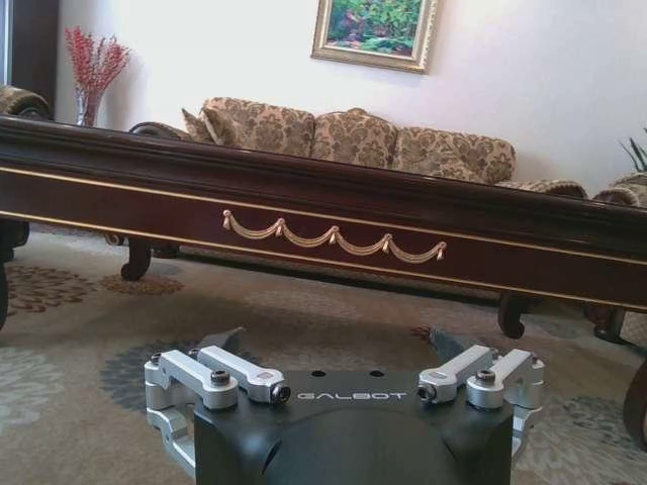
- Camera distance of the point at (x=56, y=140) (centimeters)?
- approximately 76.1 centimeters
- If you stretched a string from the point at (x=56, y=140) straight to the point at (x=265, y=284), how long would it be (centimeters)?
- approximately 109.4 centimeters
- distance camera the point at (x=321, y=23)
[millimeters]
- approximately 2629 millimeters
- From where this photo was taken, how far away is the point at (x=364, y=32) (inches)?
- approximately 103.4 inches
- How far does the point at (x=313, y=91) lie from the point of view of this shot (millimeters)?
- approximately 2693 millimeters
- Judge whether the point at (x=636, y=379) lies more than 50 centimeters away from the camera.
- yes
